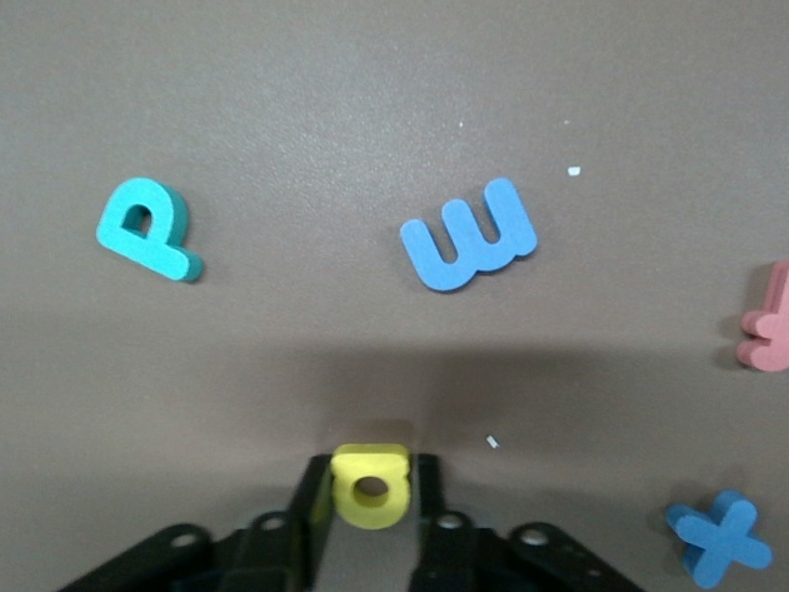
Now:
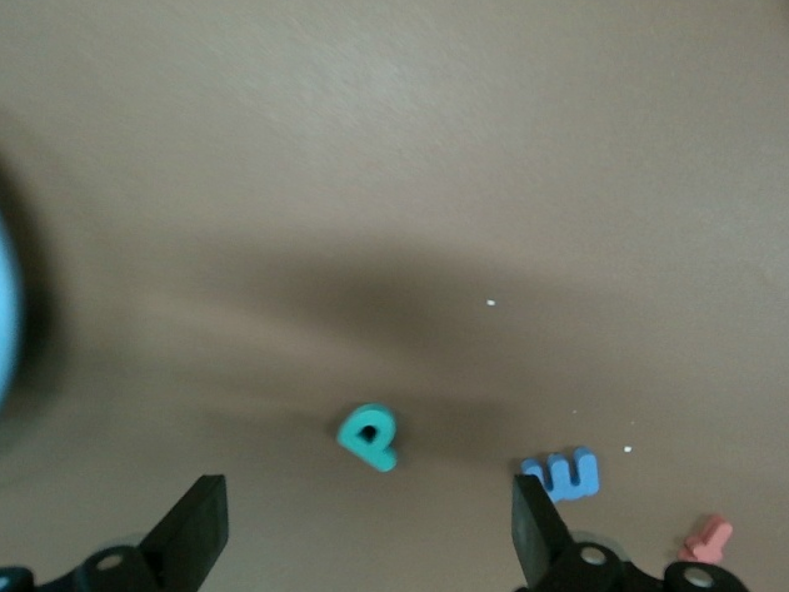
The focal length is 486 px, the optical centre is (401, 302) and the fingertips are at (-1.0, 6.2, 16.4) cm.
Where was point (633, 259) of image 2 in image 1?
out of view
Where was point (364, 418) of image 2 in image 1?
[130, 196]
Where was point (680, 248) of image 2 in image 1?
out of view
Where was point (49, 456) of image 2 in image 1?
out of view
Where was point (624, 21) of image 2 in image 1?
out of view
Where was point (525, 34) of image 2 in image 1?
out of view
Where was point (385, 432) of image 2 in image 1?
[163, 211]
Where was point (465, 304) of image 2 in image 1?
out of view
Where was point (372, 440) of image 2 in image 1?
[148, 229]
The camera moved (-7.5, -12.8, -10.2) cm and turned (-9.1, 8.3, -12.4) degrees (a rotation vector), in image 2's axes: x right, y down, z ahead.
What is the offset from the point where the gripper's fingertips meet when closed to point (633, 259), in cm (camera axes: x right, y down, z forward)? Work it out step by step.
Match in image 1: out of view, so can't triangulate
Depth ≈ 22.3 cm
Right of the camera = (x − centre x) × depth ÷ focal length = (633 − 401) × 22.3 ÷ 486 = 10.6 cm
Down from the camera = (y − centre y) × depth ÷ focal length = (259 − 302) × 22.3 ÷ 486 = -2.0 cm
Offset = (right, down, depth) − fingertips = (10.6, -2.0, 22.3) − (-1.0, 6.2, 16.4) = (11.6, -8.2, 5.9) cm
Between the fingers? no
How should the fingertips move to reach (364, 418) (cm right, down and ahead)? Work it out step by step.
Match in image 1: (130, 196)
Lens distortion: small
Without the rotation = (130, 196) rotated by (9.1, -8.3, 12.4) degrees = (52, 22)
Shift in y = 22 − 418 = -396 px
Pixels from centre = 22 − 302 = -280 px
Depth = (focal length × move down − pixels from centre × move ahead) ÷ shift = (486 × (-12.8) − (-280) × (-10.2)) ÷ (-396) = (-6220.8 − 2856) ÷ (-396) = -9076.8 ÷ (-396) = 22.9 cm
Right of the camera = (x − centre x) × depth ÷ focal length = (364 − 401) × 22.9 ÷ 486 = -1.7 cm
Down from the camera = (y − centre y) × depth ÷ focal length = (418 − 302) × 22.9 ÷ 486 = 5.5 cm
Offset = (right, down, depth) − fingertips = (-1.7, 5.5, 22.9) − (-1.0, 6.2, 16.4) = (-0.7, -0.7, 6.5) cm
Between the fingers? no
